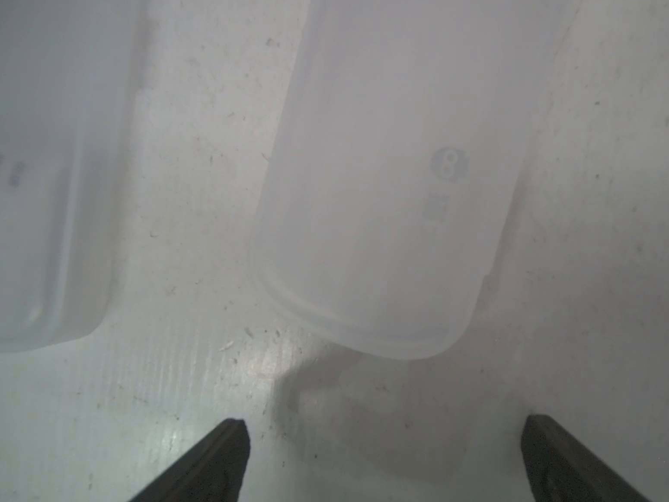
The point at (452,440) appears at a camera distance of 9.7 cm.
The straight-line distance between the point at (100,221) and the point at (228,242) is 5.6 cm.
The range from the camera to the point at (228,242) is 11.7 cm.
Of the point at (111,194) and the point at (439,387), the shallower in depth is the point at (439,387).
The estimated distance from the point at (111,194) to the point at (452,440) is 15.9 cm.
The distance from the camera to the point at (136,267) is 12.5 cm.
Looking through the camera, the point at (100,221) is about 12.8 cm away.
